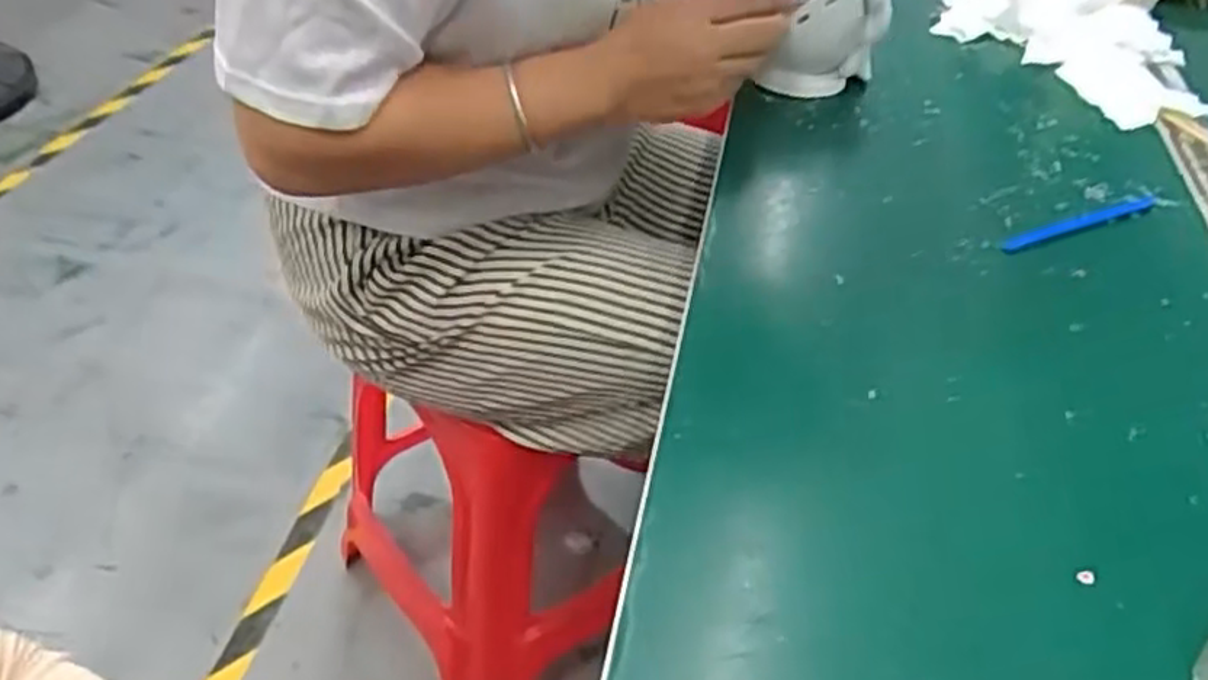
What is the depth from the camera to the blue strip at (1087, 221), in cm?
58.6
